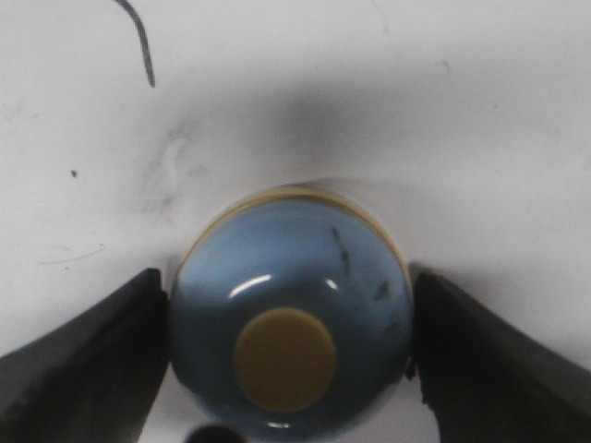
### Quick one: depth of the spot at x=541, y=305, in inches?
around 5.0 in

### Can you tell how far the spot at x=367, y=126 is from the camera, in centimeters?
around 12.6 cm

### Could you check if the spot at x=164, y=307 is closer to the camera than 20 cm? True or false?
true

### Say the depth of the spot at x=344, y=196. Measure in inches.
around 5.0 in

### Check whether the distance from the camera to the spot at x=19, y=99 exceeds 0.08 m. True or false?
true

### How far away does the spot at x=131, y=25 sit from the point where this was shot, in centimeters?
around 12.7 cm

